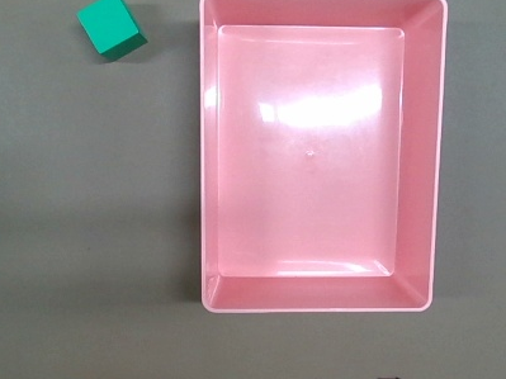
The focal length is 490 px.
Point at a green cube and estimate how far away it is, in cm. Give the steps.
Position in the image: (112, 28)
Endpoints: (96, 2), (126, 53)
Size in the image = sqrt((126 - 96)^2 + (53 - 2)^2) = 59 px
Actual size: about 5.9 cm
Distance = focal length * actual size / size in the image = 490 * 5.9 / 59 = 49.0 cm
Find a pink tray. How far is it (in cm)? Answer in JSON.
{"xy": [322, 83], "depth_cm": 57.1}
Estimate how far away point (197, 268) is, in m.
0.60
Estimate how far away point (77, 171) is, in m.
0.58
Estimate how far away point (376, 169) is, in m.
0.59
